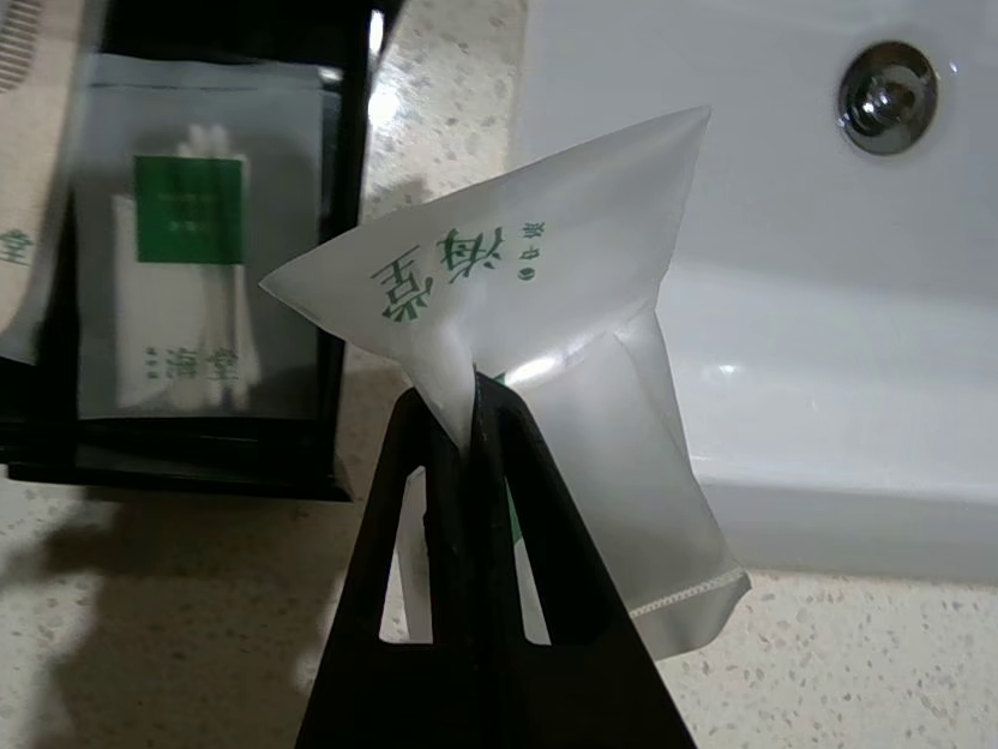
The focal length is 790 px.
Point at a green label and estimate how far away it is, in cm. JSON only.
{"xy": [186, 187], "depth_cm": 22.1}
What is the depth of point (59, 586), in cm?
24.6
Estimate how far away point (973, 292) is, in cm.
41.7
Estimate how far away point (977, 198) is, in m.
0.416
